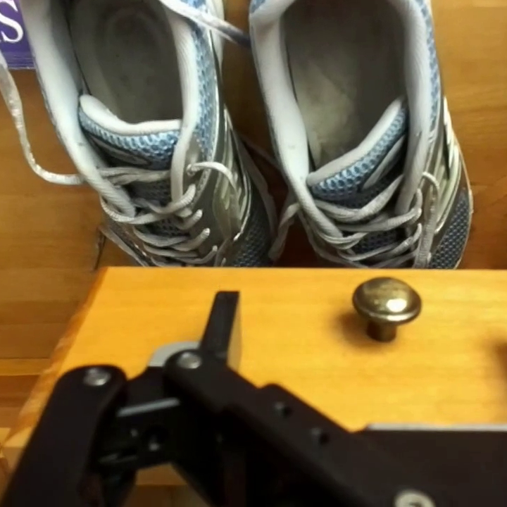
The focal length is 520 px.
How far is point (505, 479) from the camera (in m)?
0.084
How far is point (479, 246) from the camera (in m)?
0.362
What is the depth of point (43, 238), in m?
0.380
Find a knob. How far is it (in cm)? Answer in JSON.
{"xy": [387, 301], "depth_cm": 16.3}
